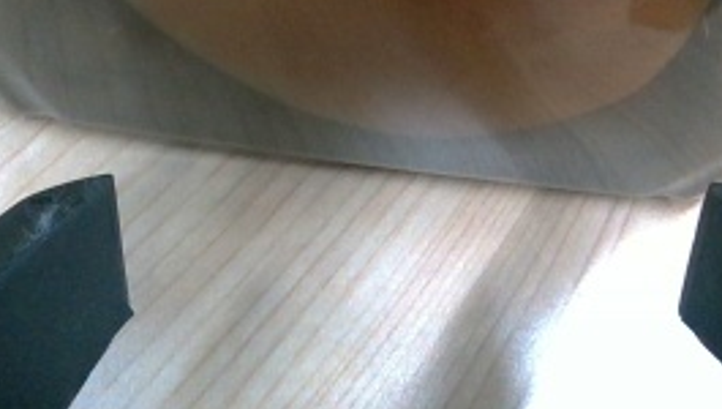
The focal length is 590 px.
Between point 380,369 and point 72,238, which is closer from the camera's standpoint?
point 72,238

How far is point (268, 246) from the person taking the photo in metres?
0.131

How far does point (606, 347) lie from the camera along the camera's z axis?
0.131 metres

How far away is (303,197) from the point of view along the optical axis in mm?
136

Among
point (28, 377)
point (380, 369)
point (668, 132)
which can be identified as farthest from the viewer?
point (380, 369)

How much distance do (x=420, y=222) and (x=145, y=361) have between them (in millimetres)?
66

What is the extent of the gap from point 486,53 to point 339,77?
22 mm

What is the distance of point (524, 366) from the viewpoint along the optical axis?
0.127 m

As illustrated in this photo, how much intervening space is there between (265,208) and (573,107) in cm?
7.1

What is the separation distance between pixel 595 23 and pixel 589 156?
0.041m

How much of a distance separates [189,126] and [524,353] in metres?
0.087

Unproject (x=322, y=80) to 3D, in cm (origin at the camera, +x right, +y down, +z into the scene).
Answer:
(-0.6, -1.9, 8.9)

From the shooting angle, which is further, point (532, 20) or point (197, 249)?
point (197, 249)

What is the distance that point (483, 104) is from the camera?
91mm

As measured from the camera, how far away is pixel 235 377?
119 mm

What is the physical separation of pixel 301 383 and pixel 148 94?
2.50 inches

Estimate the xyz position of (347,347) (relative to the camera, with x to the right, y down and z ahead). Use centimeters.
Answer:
(-0.3, 3.0, 12.4)

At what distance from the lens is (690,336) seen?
13.5cm

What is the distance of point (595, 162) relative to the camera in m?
0.114

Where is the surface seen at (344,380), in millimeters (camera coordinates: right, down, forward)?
(-3, 36, 121)

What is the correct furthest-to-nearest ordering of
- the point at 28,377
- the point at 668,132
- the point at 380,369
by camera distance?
the point at 380,369 → the point at 668,132 → the point at 28,377

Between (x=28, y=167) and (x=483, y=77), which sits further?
(x=28, y=167)

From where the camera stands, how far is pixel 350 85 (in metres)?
0.090
